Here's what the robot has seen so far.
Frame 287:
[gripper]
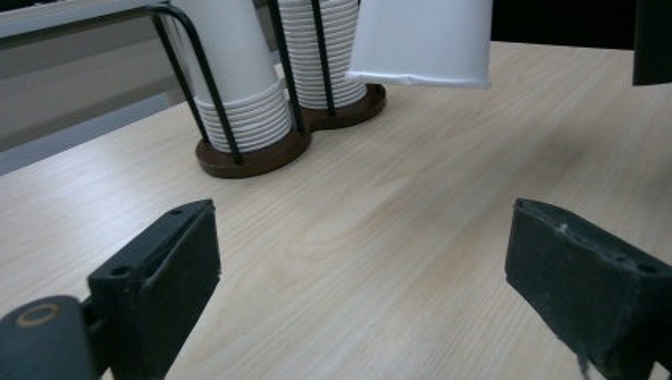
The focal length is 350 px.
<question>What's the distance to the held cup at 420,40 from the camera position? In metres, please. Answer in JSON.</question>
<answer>{"estimate_m": 0.157}</answer>
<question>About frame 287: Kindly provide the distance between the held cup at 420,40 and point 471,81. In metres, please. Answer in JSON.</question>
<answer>{"estimate_m": 0.031}</answer>
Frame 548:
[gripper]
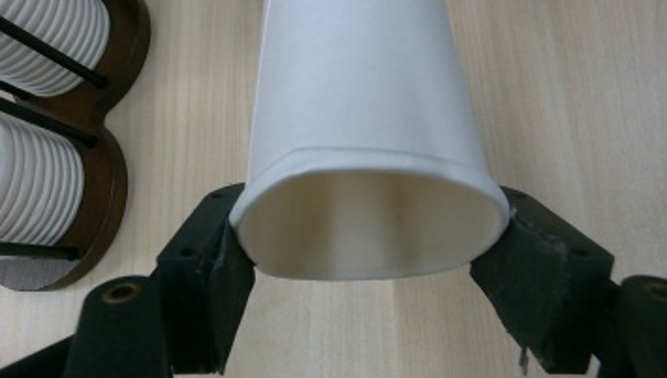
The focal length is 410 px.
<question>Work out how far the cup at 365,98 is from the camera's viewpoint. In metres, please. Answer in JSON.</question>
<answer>{"estimate_m": 0.063}</answer>
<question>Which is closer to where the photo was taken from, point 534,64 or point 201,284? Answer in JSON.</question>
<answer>{"estimate": "point 201,284"}</answer>
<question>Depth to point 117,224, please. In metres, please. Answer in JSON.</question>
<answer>{"estimate_m": 0.227}</answer>
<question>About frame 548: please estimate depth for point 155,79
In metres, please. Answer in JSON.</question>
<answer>{"estimate_m": 0.247}</answer>
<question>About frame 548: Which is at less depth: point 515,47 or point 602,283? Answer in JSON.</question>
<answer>{"estimate": "point 602,283"}</answer>
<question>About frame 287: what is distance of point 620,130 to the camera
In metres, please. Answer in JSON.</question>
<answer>{"estimate_m": 0.266}</answer>
